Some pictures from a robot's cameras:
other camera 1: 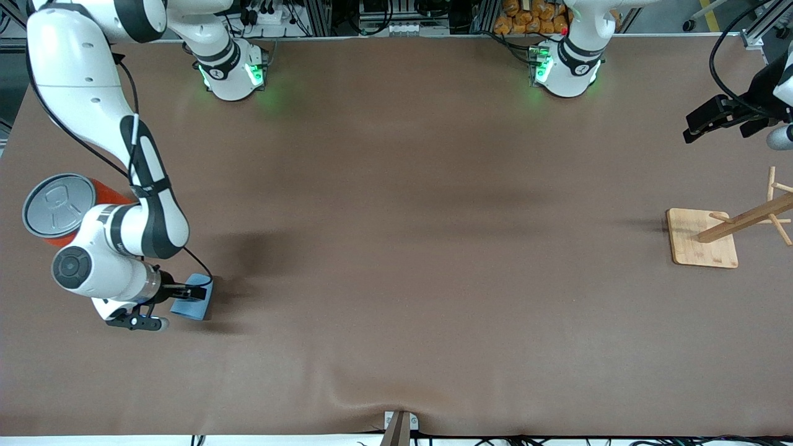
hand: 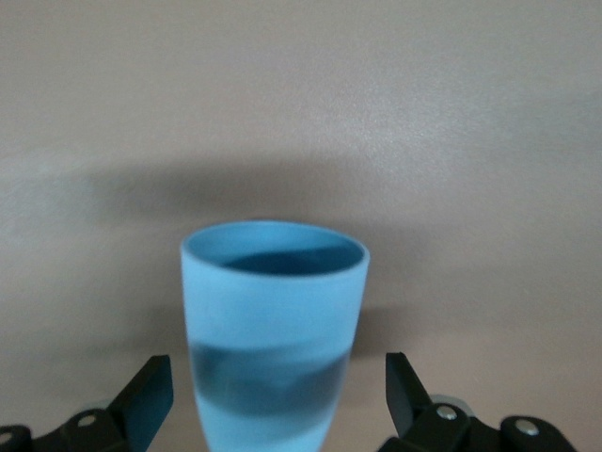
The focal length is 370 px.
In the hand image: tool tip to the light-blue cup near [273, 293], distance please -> 0.054 m from the fingertips.
